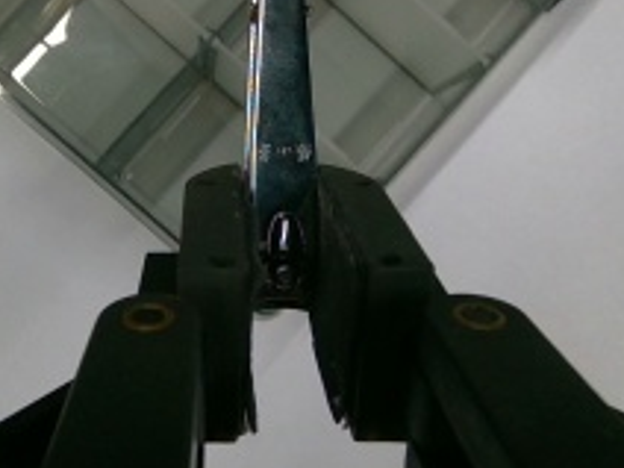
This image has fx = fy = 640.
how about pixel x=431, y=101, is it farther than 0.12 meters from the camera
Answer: yes
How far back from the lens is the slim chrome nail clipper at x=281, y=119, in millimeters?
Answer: It's 99 millimeters away.
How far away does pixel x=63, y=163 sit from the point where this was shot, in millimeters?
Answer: 206 millimeters from the camera.
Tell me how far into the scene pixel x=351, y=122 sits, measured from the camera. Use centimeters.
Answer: Looks like 22.3 centimeters.
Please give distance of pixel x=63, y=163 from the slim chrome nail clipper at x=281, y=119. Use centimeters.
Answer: Estimated: 13.3 centimeters.
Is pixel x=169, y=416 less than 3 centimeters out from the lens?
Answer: no
